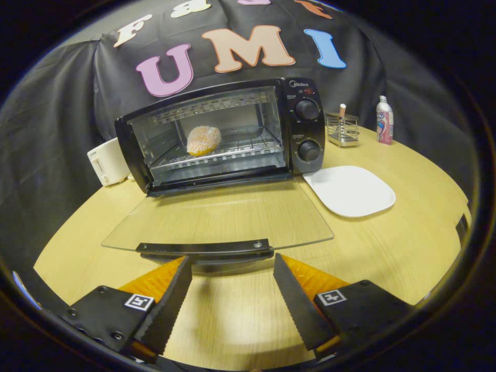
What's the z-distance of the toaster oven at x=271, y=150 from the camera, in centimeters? I'd say 28.4 cm.
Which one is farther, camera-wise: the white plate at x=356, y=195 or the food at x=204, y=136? It's the food.
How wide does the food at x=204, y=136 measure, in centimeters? It measures about 5.8 cm.
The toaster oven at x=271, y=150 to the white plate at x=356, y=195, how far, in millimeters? It comes to 170 mm.
